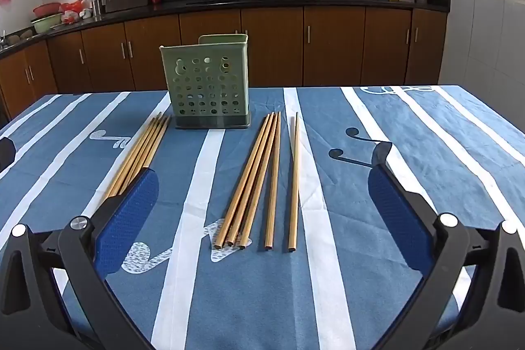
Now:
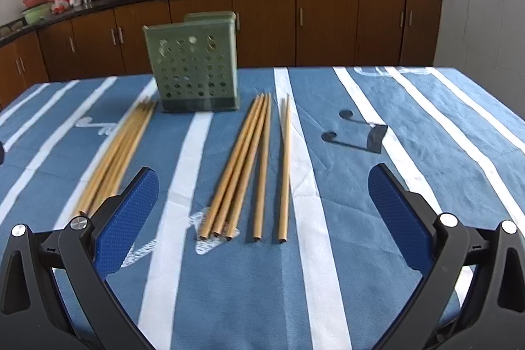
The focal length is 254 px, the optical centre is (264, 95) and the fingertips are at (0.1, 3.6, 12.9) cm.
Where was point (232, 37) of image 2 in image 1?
[245, 58]
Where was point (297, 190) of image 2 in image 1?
[305, 204]
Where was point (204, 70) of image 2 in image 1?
[217, 89]
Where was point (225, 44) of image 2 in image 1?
[238, 64]
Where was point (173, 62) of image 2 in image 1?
[188, 80]
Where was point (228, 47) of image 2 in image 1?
[241, 67]
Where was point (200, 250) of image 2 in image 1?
[214, 258]
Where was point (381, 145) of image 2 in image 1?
[385, 162]
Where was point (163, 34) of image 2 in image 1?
[178, 53]
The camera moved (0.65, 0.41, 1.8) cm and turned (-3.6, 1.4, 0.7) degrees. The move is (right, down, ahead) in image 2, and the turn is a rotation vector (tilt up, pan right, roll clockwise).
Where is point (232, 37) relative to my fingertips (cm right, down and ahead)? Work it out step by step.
Same point in image 1: (245, 58)
Lens distortion: small
Without the rotation = (245, 58) rotated by (3.6, -1.4, -0.7) degrees = (238, 42)
Disparity in x = 238 - 232 = 6 px, too small to triangulate
Depth ≈ 33.5 cm
Right of the camera ≈ -4.3 cm
Down from the camera ≈ -7.9 cm
Offset = (right, down, depth) - fingertips = (-4.3, -7.9, 33.5) - (0.1, 3.6, 12.9) = (-4.4, -11.5, 20.6) cm
If I closed now, would that point be between the fingertips? no
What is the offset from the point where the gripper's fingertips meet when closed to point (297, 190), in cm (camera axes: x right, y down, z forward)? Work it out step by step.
Same point in image 1: (305, 204)
Lens distortion: small
Without the rotation = (305, 204) rotated by (3.6, -1.4, -0.7) degrees = (299, 185)
Disparity in y = 185 - 190 = -5 px, too small to triangulate
Depth ≈ 24.1 cm
Right of the camera ≈ 3.3 cm
Down from the camera ≈ 9.6 cm
Offset = (right, down, depth) - fingertips = (3.3, 9.6, 24.1) - (0.1, 3.6, 12.9) = (3.2, 6.0, 11.2) cm
If I closed now, would that point be between the fingertips? no
